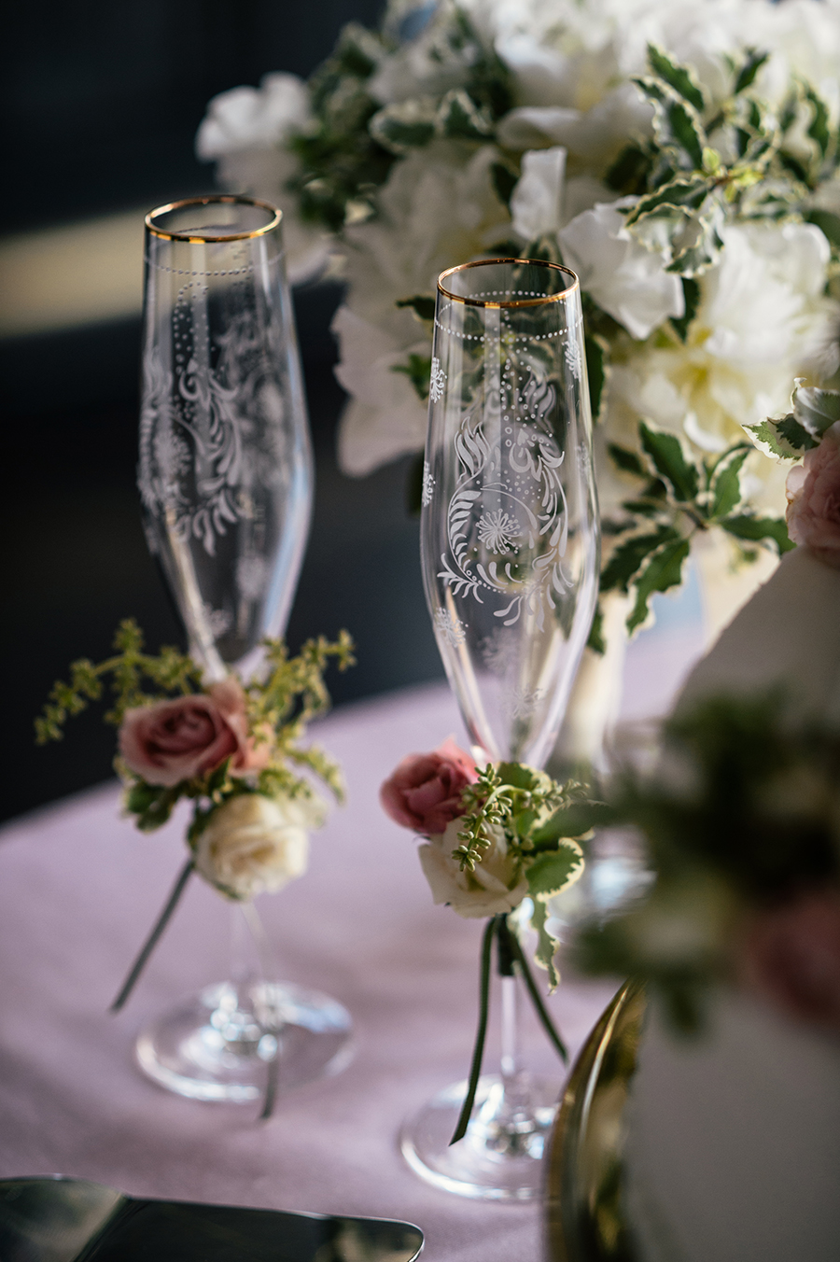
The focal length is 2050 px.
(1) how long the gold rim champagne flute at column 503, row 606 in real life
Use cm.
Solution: 23.9
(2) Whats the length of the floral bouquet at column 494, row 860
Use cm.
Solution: 10.2
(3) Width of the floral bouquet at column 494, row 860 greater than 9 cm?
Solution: No.
